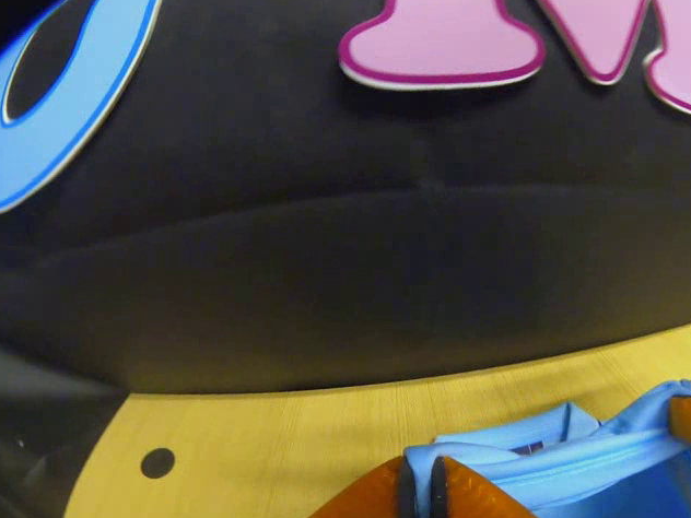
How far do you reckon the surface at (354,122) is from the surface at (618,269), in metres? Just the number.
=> 0.252
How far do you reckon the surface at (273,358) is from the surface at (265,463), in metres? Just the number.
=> 0.122
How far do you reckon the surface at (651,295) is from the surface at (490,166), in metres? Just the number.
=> 0.246
